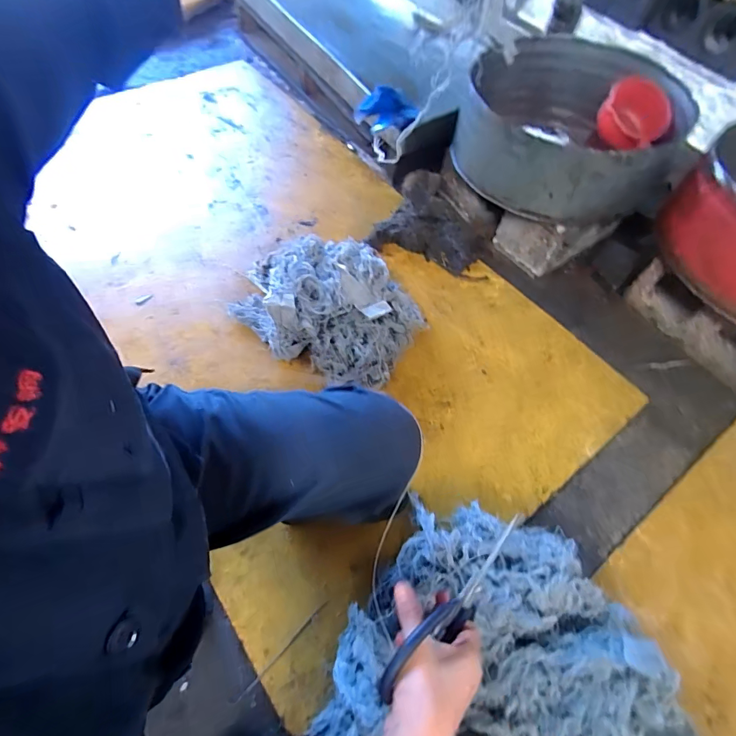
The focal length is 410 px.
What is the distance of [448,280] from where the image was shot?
1154 millimetres

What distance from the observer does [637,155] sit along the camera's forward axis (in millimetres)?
889

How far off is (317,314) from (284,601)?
0.582m

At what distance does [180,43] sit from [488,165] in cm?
143.0

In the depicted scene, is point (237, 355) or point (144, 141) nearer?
point (237, 355)

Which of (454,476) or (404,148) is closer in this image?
(454,476)

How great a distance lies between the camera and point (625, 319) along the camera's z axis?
110.7 cm

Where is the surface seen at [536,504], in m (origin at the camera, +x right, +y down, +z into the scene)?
(0.345, 0.279, 0.842)

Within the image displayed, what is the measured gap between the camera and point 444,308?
3.649ft

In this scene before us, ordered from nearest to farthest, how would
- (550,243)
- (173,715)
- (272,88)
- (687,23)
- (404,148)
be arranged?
1. (173,715)
2. (550,243)
3. (404,148)
4. (272,88)
5. (687,23)

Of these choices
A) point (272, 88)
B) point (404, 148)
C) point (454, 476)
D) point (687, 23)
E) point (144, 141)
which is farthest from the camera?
point (687, 23)

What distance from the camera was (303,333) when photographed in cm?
97.4

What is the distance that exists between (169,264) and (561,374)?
1081 mm

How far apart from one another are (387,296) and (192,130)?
102.1 cm

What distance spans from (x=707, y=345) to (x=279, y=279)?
1.090m

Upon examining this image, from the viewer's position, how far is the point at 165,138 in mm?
1439

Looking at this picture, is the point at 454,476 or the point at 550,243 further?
the point at 550,243

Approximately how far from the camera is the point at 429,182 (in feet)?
4.275

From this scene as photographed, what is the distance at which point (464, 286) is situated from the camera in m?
1.147

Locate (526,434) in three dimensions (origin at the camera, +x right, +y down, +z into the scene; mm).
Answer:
(360, 150, 934)

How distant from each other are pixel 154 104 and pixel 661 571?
80.19 inches

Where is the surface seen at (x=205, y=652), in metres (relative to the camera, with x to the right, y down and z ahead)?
(-0.280, 0.489, 0.707)

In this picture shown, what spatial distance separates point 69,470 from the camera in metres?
0.212
